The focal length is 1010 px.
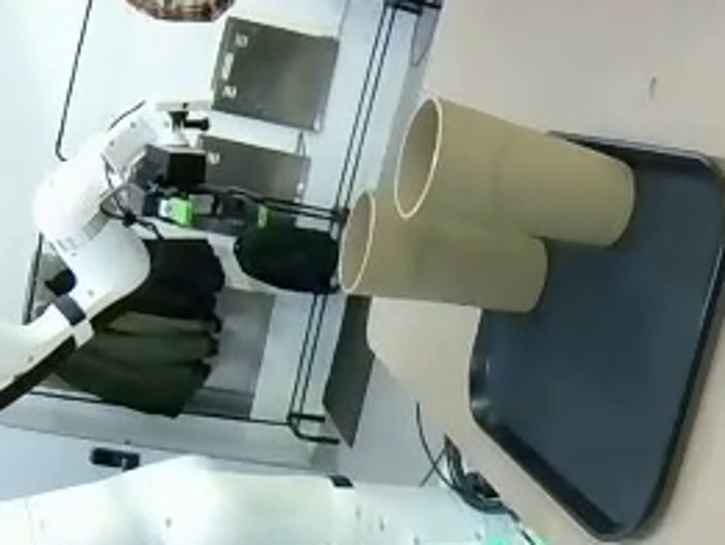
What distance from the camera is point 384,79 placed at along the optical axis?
4551 mm

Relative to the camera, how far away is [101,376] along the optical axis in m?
4.293

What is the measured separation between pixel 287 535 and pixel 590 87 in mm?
588

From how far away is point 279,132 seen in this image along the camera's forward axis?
4.518 meters

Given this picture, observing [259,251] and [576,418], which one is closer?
[576,418]

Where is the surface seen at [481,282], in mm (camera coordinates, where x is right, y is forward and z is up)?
(95, 803, -8)

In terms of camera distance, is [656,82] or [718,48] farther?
[656,82]

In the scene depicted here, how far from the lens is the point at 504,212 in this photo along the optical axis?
68.1 cm

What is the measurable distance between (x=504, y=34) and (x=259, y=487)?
556mm

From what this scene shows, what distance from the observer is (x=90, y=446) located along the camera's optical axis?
165.19 inches

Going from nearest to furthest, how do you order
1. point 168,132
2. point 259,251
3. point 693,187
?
point 693,187 < point 168,132 < point 259,251

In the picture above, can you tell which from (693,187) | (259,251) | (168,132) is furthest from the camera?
(259,251)

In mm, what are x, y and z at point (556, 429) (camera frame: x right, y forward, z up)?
(150, 759, -121)

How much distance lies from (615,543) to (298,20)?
4.053 meters

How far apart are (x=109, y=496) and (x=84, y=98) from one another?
3511 millimetres

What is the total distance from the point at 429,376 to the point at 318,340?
366.0 cm

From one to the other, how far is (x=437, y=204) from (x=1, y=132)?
13.238 feet

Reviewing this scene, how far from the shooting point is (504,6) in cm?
105.3

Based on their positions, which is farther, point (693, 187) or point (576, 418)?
point (576, 418)

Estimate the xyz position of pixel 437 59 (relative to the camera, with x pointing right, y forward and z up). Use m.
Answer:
(0.091, 1.247, 0.268)

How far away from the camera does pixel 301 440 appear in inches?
182.89

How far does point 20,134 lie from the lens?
430.9 centimetres

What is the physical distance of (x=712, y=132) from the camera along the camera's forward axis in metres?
0.626
